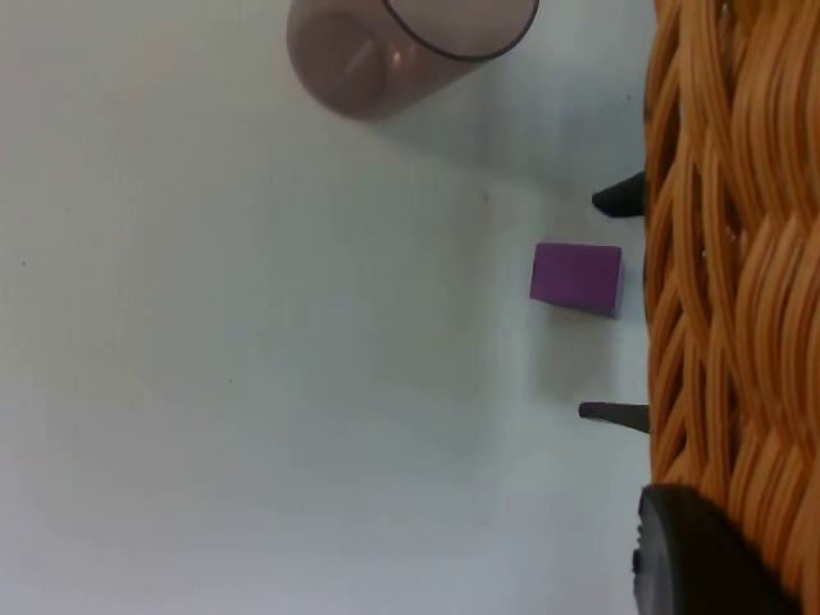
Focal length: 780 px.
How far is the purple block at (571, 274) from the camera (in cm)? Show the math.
Real size ≈ 4.5 cm
Edge pixels: (533, 268), (621, 282)
Apparent size = √((621 - 533)² + (282 - 268)²) = 89 px
Depth = focal length · real size / apparent size = 780 · 4.5 / 89 = 39.4 cm
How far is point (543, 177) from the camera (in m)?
0.415
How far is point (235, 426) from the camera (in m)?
0.330
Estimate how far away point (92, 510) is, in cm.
30.3
